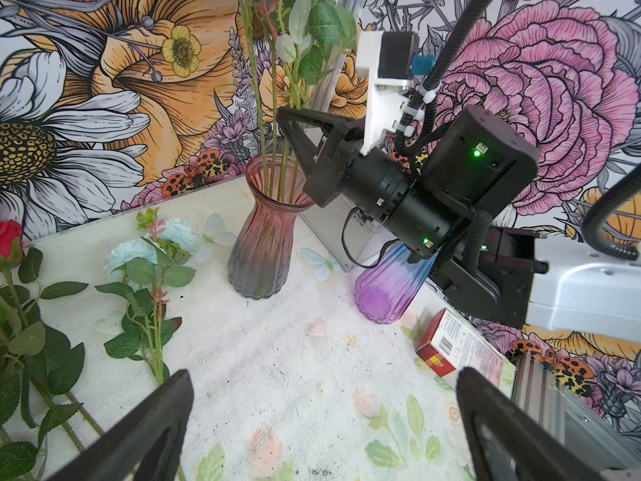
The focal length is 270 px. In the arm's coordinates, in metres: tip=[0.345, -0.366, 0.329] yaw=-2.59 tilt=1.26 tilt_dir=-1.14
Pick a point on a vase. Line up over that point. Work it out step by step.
Vase: pixel (263, 233)
Going straight down, the gripper lands at: (232, 472)
Gap right in the picture ≈ -0.026 m (as if seen from straight overhead; perspective puts the point's pixel right of the landing spot)
Gap up in the picture ≈ 0.230 m
Picture right, in the arm's axes = (cos(yaw), sin(yaw)) = (cos(-2.59), sin(-2.59)) = (-0.852, -0.524)
Picture up, in the arm's axes = (-sin(yaw), cos(yaw)) = (0.524, -0.852)
Move = gap right × picture right + gap up × picture up = -0.026 × (-0.852, -0.524) + 0.230 × (0.524, -0.852) = (0.143, -0.182) m
New position = tip + move = (0.345, -0.366) + (0.143, -0.182) = (0.488, -0.548) m
Distance to move = √(0.143² + (-0.182)²) = 0.231 m
Lined up before the move (within 0.02 m)? 0.231 ≥ 0.02, so no
